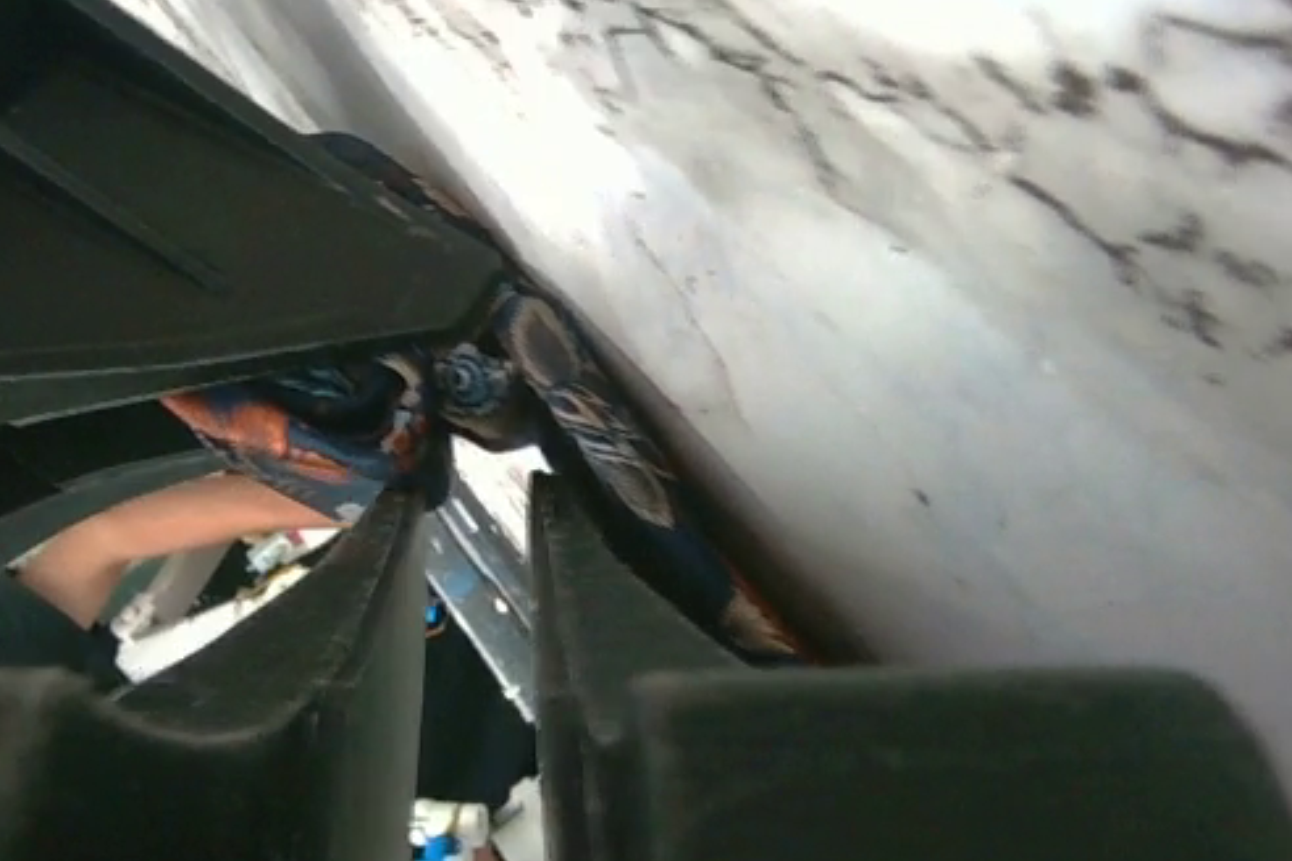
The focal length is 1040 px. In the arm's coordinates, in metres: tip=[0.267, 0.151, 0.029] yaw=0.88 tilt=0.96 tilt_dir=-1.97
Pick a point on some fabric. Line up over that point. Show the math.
Fabric: pixel (329, 434)
Going straight down, the gripper lands at: (602, 412)
Error right in the picture ≈ -0.017 m
Error up in the picture ≈ 0.009 m, ignoring height (the point only appears below the landing spot because of the viewpoint)
Picture right, in the arm's axes = (cos(yaw), sin(yaw)) = (cos(0.88), sin(0.88)) = (0.637, 0.771)
Picture up, in the arm's axes = (-sin(yaw), cos(yaw)) = (-0.771, 0.637)
Move = error right × picture right + error up × picture up = -0.017 × (0.637, 0.771) + 0.009 × (-0.771, 0.637) = (-0.018, -0.007) m
Goal = tip + move = (0.267, 0.151) + (-0.018, -0.007) = (0.249, 0.144) m
Length of the move = √((-0.018)² + (-0.007)²) = 0.019 m
Lined up before the move (within 0.02 m)? 0.019 < 0.02, so yes
